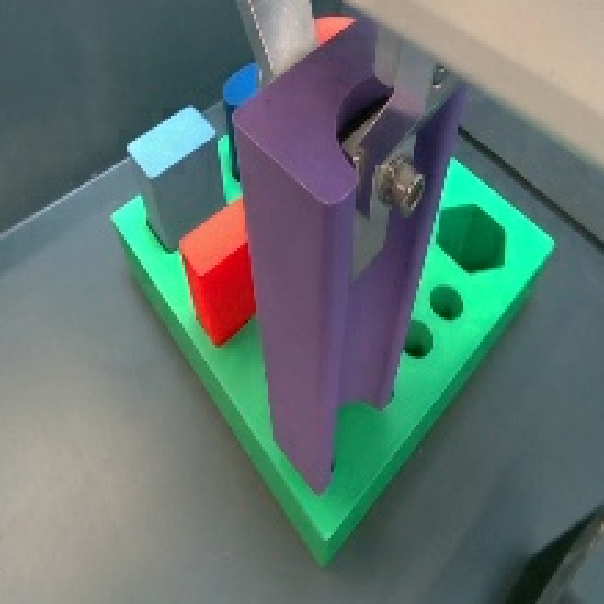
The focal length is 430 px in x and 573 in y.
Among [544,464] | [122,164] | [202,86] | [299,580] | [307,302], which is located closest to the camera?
[307,302]

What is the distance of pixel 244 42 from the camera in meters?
0.454

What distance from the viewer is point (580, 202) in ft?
1.216

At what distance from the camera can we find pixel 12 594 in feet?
0.816

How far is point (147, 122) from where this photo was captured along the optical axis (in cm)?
42.1

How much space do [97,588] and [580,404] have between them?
13.03 inches

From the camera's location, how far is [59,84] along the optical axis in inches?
14.21

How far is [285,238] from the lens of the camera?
4.91 inches

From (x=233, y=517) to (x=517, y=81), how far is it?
0.251 meters

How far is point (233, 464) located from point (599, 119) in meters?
0.260

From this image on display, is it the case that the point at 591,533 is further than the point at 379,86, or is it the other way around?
the point at 591,533

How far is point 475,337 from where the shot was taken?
268 millimetres

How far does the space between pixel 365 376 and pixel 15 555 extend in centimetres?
22.4

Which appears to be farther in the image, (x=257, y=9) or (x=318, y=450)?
(x=318, y=450)

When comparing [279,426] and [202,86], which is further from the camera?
[202,86]

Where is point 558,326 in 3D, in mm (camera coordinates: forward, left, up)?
(332, -201, -15)

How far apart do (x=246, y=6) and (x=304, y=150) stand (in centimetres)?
4.0

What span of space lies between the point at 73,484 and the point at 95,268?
137mm

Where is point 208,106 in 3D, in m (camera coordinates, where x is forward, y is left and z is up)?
(0.455, 0.099, 0.155)

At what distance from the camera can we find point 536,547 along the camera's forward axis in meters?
0.259

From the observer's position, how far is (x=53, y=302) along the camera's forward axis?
1.123 ft

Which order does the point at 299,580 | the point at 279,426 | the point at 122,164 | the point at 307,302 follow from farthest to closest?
the point at 122,164 → the point at 299,580 → the point at 279,426 → the point at 307,302

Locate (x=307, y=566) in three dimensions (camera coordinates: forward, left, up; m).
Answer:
(0.255, -0.003, -0.119)
